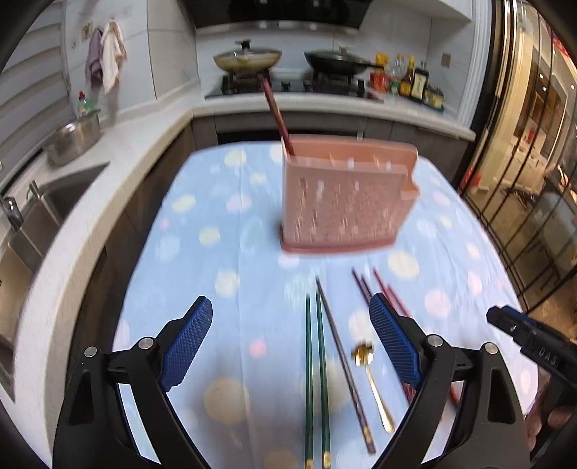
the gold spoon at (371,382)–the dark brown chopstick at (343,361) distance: 4 cm
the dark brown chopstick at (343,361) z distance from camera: 21 cm
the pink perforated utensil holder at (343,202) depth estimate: 24 cm
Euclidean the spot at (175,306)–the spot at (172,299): 1 cm
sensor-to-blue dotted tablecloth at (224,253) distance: 31 cm
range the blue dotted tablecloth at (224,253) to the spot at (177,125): 51 cm
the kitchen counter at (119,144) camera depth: 46 cm
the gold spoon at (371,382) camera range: 19 cm
